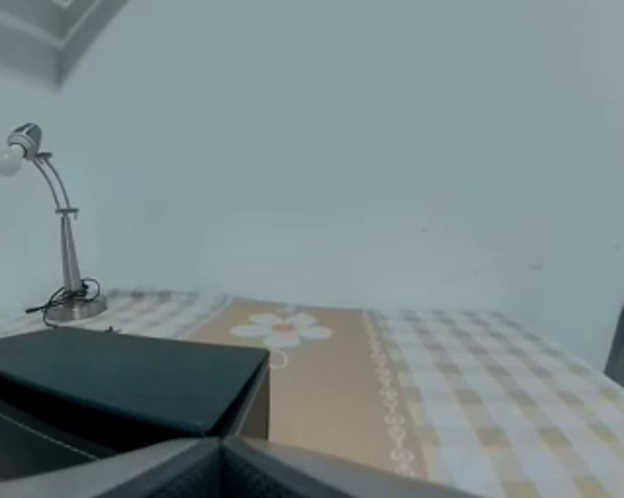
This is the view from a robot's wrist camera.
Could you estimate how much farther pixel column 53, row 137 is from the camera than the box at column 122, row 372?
Estimated 0.558 m.
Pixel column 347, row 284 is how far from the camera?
I'd say 0.686 m.
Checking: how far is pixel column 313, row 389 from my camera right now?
About 0.317 m.
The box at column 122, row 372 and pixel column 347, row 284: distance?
approx 0.596 m
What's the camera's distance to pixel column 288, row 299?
0.694 m from the camera.
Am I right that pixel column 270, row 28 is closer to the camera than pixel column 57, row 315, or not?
No
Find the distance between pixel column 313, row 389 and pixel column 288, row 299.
Close to 0.383 m.
